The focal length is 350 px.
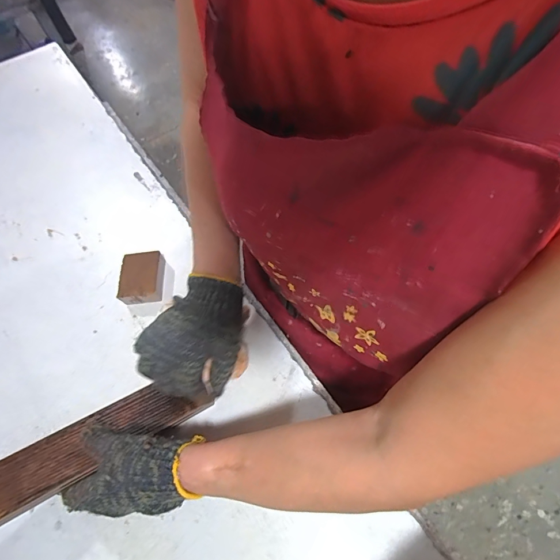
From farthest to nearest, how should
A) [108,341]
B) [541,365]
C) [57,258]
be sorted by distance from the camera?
[57,258] → [108,341] → [541,365]

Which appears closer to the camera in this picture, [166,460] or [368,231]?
[368,231]

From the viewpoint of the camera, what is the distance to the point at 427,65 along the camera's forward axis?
127 mm

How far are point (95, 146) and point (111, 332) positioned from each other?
1.291 feet

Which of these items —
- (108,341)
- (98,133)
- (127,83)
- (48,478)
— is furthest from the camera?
(127,83)

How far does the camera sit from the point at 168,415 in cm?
37.5

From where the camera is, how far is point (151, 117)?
2150 mm

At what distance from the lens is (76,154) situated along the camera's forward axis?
0.663 m

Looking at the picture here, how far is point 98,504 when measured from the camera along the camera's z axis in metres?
0.304

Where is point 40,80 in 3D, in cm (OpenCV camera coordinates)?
(-50.1, -41.7, 78.2)

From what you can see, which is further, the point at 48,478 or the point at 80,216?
the point at 80,216

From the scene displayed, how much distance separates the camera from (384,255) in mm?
181

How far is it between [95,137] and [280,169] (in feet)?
2.160

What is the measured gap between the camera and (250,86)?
8.06 inches

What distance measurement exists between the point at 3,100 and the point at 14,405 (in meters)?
0.639

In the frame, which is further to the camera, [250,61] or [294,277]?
[294,277]

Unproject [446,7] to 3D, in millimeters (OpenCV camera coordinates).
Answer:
(55, -90, 117)

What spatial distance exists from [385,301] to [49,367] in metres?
0.429

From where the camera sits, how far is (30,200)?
61.3cm

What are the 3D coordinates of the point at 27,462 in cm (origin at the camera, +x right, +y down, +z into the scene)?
(-24.5, 17.9, 34.3)

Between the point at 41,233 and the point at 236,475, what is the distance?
49.8 cm

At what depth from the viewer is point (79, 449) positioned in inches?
13.85

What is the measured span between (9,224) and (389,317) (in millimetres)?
624
